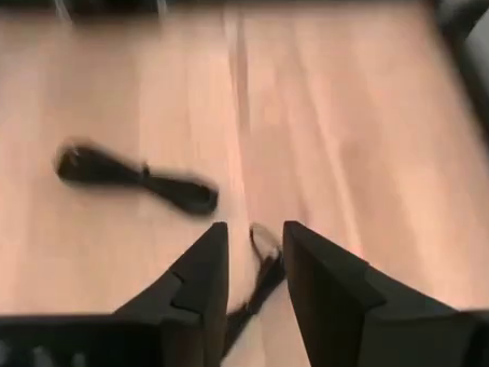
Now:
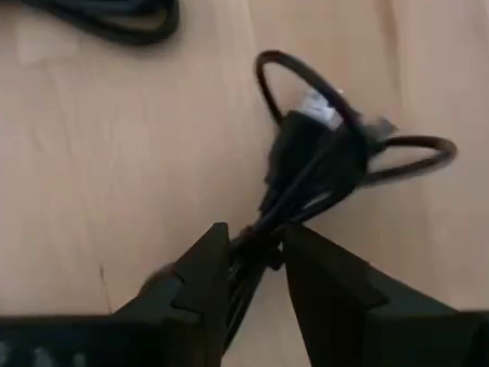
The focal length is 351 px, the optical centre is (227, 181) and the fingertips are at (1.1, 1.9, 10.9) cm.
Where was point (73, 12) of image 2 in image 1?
[167, 197]
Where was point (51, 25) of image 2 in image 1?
[155, 202]
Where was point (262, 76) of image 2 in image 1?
[251, 235]
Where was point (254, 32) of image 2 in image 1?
[248, 215]
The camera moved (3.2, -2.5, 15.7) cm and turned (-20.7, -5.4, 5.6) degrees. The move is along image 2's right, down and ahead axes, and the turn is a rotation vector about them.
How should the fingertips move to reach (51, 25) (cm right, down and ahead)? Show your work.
In image 1: (155, 202)
Lens distortion: small
Without the rotation = (155, 202) rotated by (20.7, 5.4, -5.6) degrees = (183, 78)
Disparity in x = 183 - 51 = 132 px
Pixels from centre = 183 - 227 = -44 px
Depth = (focal length * move right - pixels from centre * move ahead) / disparity = (351 * 3.2 - (-44) * 15.7) / 132 = (1123.2 - (-690.8)) / 132 = 1814 / 132 = 13.7 cm
Right of the camera ≈ -7.0 cm
Down from the camera ≈ -6.2 cm
From the fingertips = (right, down, depth) - fingertips = (-7.0, -6.2, 13.7) - (1.1, 1.9, 10.9) = (-8.1, -8.1, 2.8) cm
Between the fingers? no
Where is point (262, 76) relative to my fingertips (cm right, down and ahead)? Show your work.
In image 1: (251, 235)
Lens distortion: small, but the shift is too small to rely on once the turn is undone
Depth by eye ≈ 12.6 cm
Right of the camera = (x - centre x) * depth / focal length = (262 - 227) * 12.6 / 351 = 1.3 cm
Down from the camera = (y - centre y) * depth / focal length = (76 - 181) * 12.6 / 351 = -3.8 cm
From the fingertips = (right, down, depth) - fingertips = (1.3, -3.8, 12.6) - (1.1, 1.9, 10.9) = (0.2, -5.7, 1.7) cm
Between the fingers? no
